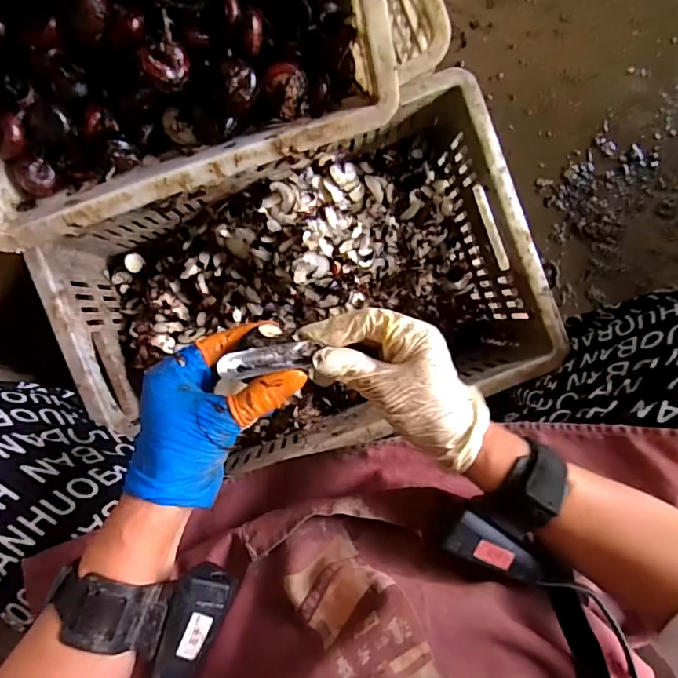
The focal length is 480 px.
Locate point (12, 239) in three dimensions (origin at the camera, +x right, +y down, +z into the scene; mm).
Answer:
(-253, -77, 371)

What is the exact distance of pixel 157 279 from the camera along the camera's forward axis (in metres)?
0.581

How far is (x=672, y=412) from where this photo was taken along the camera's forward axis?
37.5 cm

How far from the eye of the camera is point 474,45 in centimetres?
73.4

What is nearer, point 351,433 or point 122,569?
point 122,569

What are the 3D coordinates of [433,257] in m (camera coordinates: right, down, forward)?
(0.125, -0.107, 0.634)

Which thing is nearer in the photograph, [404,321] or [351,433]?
[404,321]

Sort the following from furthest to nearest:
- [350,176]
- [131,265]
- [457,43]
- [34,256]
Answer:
[457,43] → [131,265] → [350,176] → [34,256]

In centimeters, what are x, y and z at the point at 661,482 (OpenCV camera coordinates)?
(25.0, 11.1, 37.1)

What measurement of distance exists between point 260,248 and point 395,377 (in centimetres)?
27.2

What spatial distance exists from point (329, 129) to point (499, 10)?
0.554 metres

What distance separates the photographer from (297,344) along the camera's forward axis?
0.313 meters

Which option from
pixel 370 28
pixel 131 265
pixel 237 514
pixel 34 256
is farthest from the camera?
pixel 131 265

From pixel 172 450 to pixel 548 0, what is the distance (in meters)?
0.850

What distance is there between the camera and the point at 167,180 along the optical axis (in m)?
0.370

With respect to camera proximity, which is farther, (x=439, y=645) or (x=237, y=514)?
(x=237, y=514)

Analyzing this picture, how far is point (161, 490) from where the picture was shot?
0.275m

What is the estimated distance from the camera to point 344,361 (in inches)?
12.40

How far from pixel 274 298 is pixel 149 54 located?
0.857 ft

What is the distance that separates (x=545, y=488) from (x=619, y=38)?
79.0 centimetres

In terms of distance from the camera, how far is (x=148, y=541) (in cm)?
27.6

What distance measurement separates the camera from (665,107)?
75.5cm

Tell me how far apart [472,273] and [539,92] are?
34.2 centimetres
